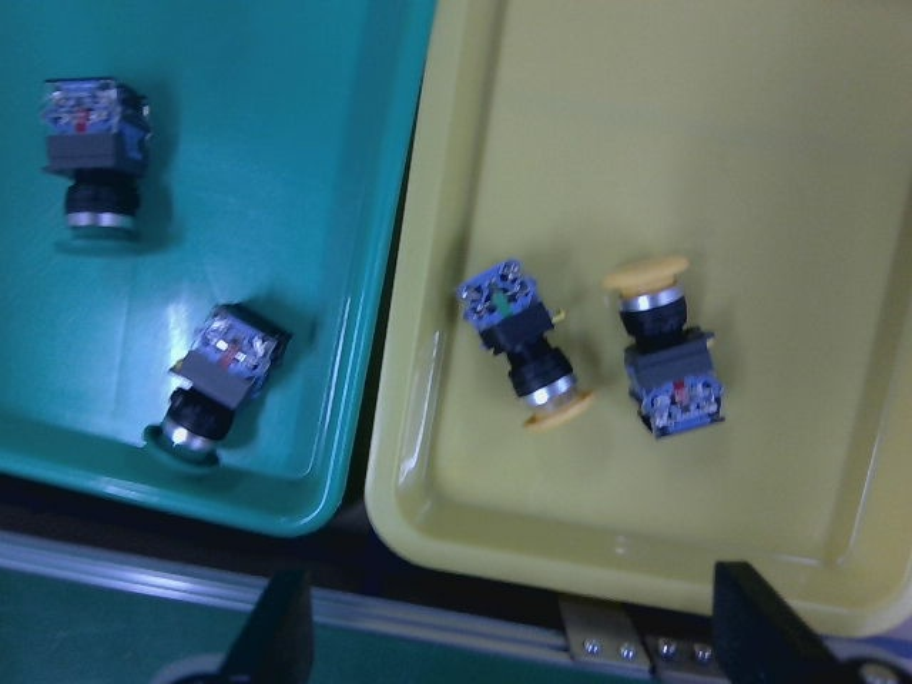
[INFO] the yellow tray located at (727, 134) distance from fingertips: 9 inches
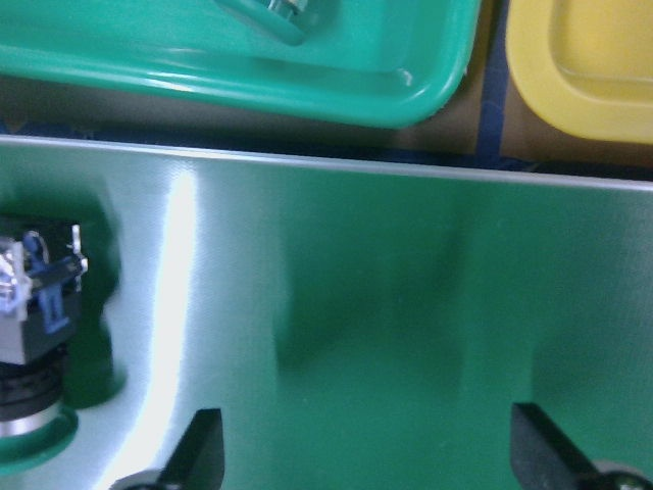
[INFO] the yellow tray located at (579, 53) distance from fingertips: 6 inches
